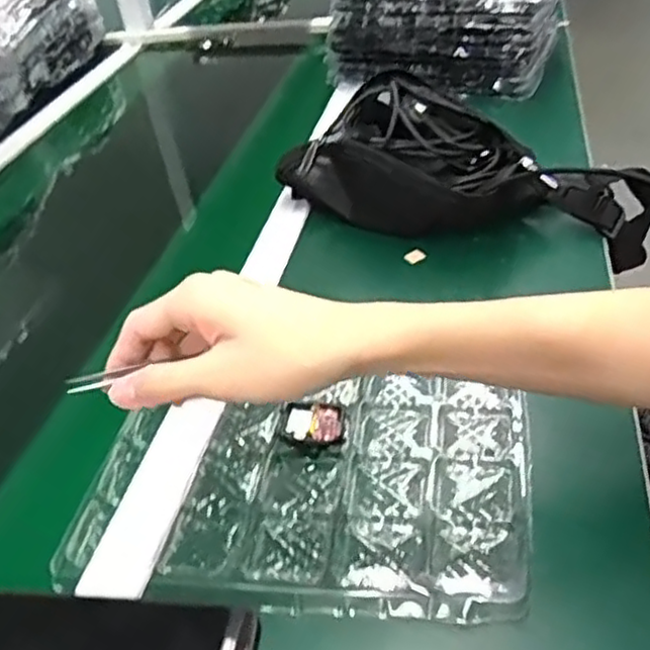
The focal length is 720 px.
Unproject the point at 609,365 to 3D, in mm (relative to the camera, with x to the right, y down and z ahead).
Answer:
(153, 22, 378)

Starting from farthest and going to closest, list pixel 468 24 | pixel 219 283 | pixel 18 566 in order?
pixel 468 24 > pixel 18 566 > pixel 219 283

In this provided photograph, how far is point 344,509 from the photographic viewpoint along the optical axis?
454mm

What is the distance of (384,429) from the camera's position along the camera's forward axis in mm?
505

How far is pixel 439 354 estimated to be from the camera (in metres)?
0.378

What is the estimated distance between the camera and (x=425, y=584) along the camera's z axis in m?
0.400

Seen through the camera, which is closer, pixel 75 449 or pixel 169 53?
pixel 75 449

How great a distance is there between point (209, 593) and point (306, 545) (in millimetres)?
63

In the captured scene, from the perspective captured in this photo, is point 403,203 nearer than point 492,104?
Yes

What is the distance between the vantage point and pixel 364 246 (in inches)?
28.00

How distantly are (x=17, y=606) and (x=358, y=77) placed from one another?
84.0 cm

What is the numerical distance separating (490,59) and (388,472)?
66.0cm

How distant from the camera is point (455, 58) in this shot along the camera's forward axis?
953mm

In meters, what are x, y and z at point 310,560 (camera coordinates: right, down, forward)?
(-0.008, 0.140, 0.427)

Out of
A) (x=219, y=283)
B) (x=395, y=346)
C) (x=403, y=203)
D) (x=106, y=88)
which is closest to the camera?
(x=395, y=346)

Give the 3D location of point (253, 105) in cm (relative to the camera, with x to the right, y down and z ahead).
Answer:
(-14.2, -43.9, 147.5)

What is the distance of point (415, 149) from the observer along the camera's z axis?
2.221 feet

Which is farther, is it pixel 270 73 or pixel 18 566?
pixel 270 73

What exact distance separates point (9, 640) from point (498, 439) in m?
0.314

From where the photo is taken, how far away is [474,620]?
1.255 feet

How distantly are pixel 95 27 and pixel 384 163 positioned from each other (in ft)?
2.918

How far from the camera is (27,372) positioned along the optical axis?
1.065 metres

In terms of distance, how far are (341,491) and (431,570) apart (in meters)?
0.084
